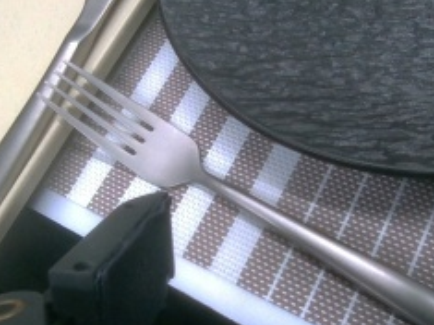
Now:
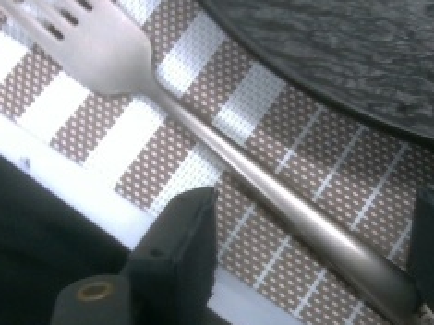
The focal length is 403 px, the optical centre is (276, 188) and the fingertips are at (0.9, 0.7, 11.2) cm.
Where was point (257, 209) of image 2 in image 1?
[294, 253]
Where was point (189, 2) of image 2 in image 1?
[220, 111]
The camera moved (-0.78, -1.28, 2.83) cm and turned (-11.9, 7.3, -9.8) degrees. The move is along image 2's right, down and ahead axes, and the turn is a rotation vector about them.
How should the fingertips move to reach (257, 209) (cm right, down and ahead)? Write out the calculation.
Same point in image 1: (294, 253)
Lens distortion: small
With the camera's turn undone = (294, 253) rotated by (11.9, -7.3, 9.8) degrees = (239, 167)
Shift in y = 167 - 209 = -42 px
Pixels from centre = 167 - 188 = -21 px
Depth = (focal length * move down - pixels from centre * move ahead) / shift = (403 * (-1.28) - (-21) * 2.83) / (-42) = (-515.84 - (-59.43)) / (-42) = -456.41 / (-42) = 10.9 cm
Right of the camera = (x - centre x) * depth / focal length = (257 - 276) * 10.9 / 403 = -0.5 cm
Down from the camera = (y - centre y) * depth / focal length = (209 - 188) * 10.9 / 403 = 0.6 cm
Offset = (right, down, depth) - fingertips = (-0.5, 0.6, 10.9) - (0.9, 0.7, 11.2) = (-1.4, -0.1, -0.3) cm
Between the fingers? yes
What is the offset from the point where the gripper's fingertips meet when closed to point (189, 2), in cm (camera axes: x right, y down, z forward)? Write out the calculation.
Same point in image 1: (220, 111)
Lens distortion: small
With the camera's turn undone = (220, 111) rotated by (11.9, -7.3, 9.8) degrees = (184, 2)
Shift in x = 184 - 189 = -5 px, too small to triangulate
Depth ~ 11.7 cm
Right of the camera = (x - centre x) * depth / focal length = (189 - 276) * 11.7 / 403 = -2.5 cm
Down from the camera = (y - centre y) * depth / focal length = (2 - 188) * 11.7 / 403 = -5.4 cm
Offset = (right, down, depth) - fingertips = (-2.5, -5.4, 11.7) - (0.9, 0.7, 11.2) = (-3.4, -6.1, 0.5) cm
Between the fingers? no
